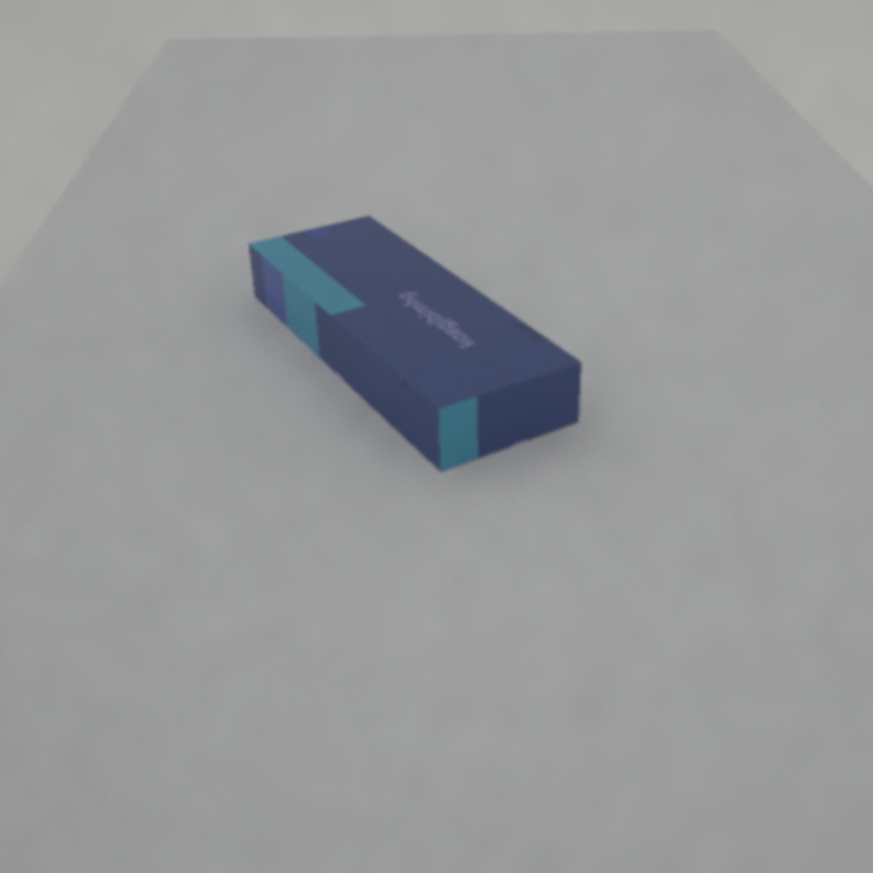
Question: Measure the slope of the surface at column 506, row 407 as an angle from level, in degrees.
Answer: 90

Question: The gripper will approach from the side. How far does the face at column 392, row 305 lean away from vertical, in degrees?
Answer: 90

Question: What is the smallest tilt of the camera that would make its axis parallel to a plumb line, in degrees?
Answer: 57

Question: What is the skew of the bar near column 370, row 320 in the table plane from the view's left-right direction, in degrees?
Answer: 59

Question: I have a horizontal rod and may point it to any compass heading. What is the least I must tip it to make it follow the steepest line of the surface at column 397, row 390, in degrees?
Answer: 89

